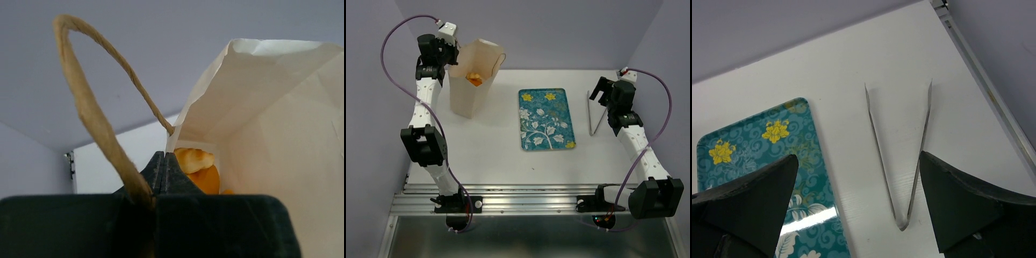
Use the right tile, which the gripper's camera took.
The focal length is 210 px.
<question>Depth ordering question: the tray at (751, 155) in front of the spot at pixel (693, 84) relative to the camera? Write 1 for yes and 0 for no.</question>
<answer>1</answer>
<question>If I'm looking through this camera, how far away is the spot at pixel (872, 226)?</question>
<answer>35.7 cm</answer>
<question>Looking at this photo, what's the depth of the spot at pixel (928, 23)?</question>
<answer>48.0 cm</answer>
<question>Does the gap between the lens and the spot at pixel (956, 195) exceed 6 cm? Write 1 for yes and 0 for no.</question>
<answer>1</answer>
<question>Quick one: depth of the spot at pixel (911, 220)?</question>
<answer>35.0 cm</answer>
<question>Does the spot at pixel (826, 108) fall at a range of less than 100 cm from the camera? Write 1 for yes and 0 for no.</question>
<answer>1</answer>
